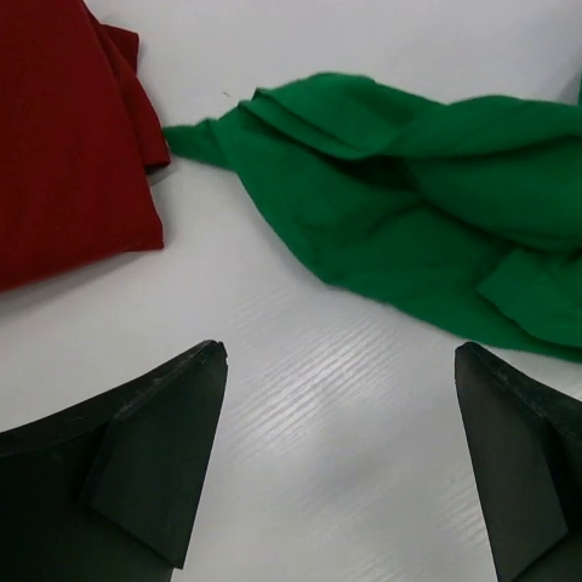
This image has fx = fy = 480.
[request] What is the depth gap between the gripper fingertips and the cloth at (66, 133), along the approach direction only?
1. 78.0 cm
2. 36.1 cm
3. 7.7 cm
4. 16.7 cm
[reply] 4. 16.7 cm
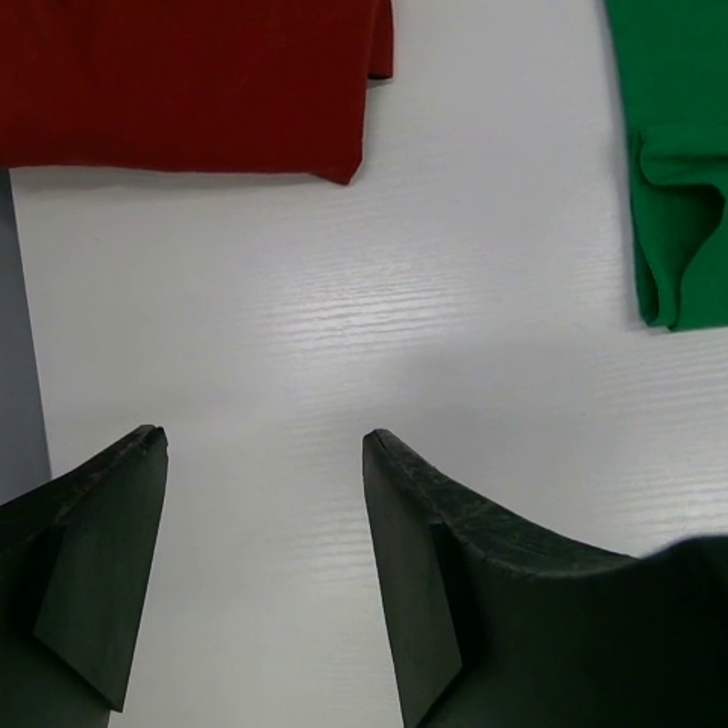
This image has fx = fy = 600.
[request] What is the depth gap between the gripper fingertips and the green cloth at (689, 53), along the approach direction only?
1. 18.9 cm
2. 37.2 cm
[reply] 1. 18.9 cm
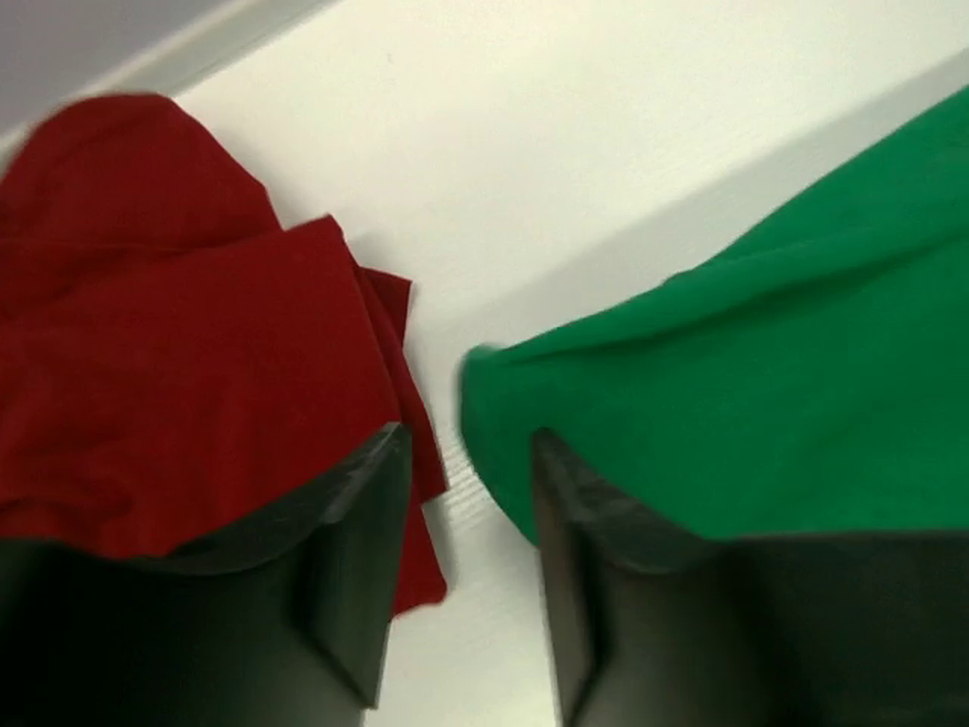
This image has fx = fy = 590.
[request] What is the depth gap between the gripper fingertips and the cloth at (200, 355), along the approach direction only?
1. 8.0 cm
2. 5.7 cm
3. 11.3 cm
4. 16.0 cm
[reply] 1. 8.0 cm
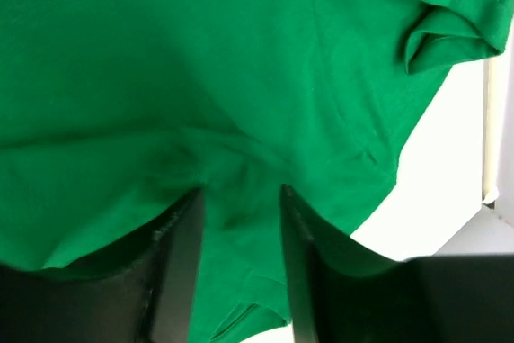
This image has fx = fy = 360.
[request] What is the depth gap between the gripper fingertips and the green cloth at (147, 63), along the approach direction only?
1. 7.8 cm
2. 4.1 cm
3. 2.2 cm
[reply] 3. 2.2 cm
